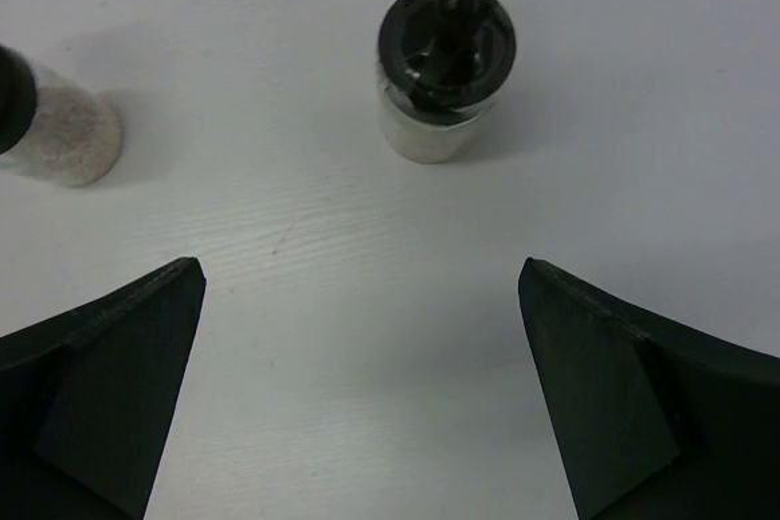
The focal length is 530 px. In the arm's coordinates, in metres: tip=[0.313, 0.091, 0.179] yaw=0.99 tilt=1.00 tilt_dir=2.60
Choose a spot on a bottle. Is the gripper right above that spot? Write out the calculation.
Bottle: at (6, 113)
Going straight down, the gripper lands at: (380, 271)
Offset right in the image ≈ -0.174 m
Offset up in the image ≈ 0.074 m
Image right, in the arm's axes = (cos(yaw), sin(yaw)) = (cos(0.99), sin(0.99)) = (0.549, 0.836)
Image up, in the arm's axes = (-sin(yaw), cos(yaw)) = (-0.836, 0.549)
Move = offset right × image right + offset up × image up = -0.174 × (0.549, 0.836) + 0.074 × (-0.836, 0.549) = (-0.157, -0.105) m
New position = tip + move = (0.313, 0.091) + (-0.157, -0.105) = (0.156, -0.014) m
Length of the move = √((-0.157)² + (-0.105)²) = 0.189 m
Lined up (within 0.02 m)? 0.189 ≥ 0.02, so no
